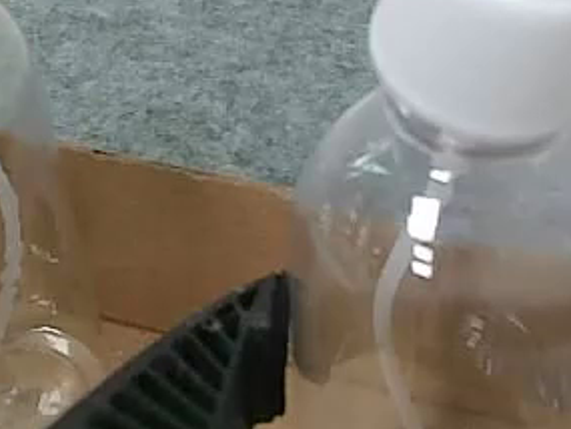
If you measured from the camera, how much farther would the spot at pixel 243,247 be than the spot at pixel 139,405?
2.9 in
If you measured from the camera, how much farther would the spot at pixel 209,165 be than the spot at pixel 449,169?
5.7 in
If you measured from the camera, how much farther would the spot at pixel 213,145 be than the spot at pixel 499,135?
6.3 in
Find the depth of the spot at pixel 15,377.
7.1 in
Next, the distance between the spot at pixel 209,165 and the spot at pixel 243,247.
2.8 in
